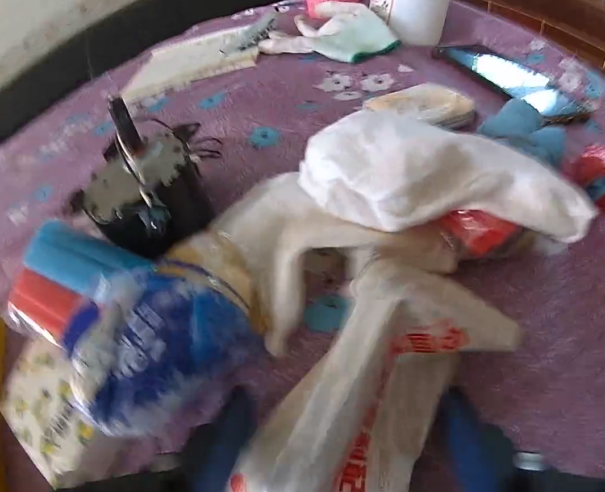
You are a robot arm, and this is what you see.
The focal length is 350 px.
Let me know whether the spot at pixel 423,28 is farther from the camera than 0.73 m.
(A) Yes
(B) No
(B) No
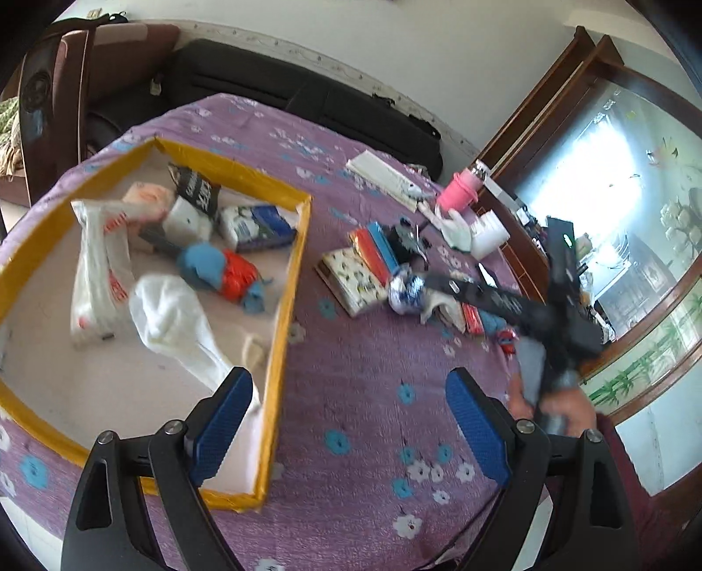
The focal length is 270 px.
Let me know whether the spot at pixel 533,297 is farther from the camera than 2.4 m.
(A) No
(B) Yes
(A) No
